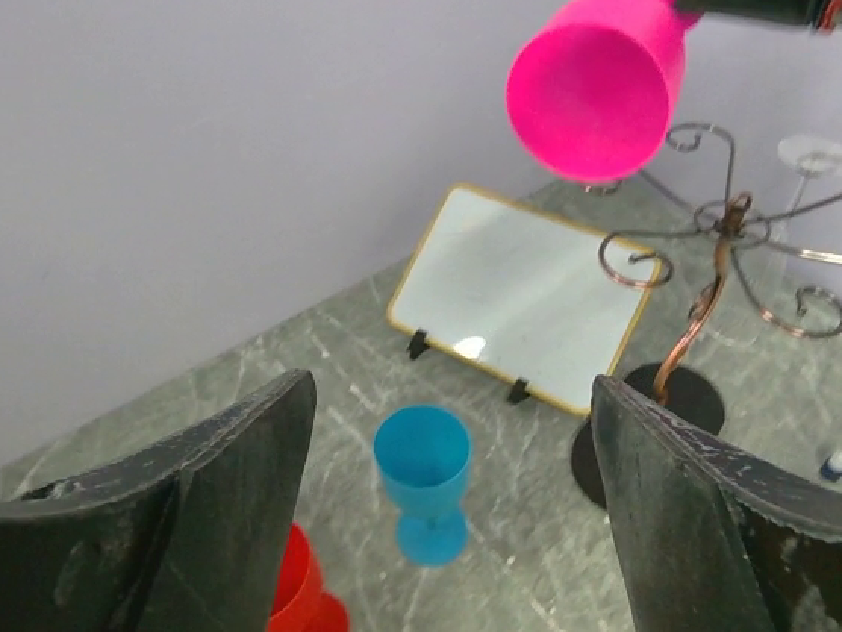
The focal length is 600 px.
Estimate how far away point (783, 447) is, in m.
0.670
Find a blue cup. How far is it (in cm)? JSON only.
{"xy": [423, 443], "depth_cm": 55.5}
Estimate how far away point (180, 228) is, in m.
0.660
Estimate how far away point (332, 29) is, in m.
0.638
